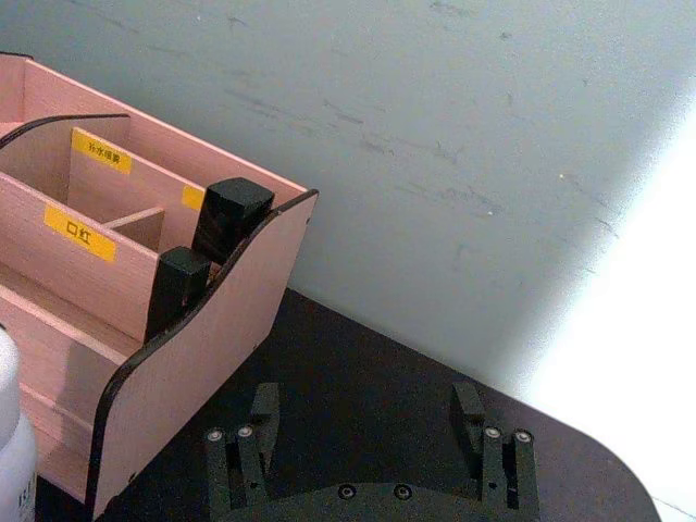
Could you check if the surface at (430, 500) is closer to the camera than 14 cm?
Yes.
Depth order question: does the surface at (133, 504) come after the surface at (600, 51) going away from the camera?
No.
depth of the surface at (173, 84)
Roughly 41.8 cm.
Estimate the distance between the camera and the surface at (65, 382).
Roughly 19.5 cm from the viewpoint.
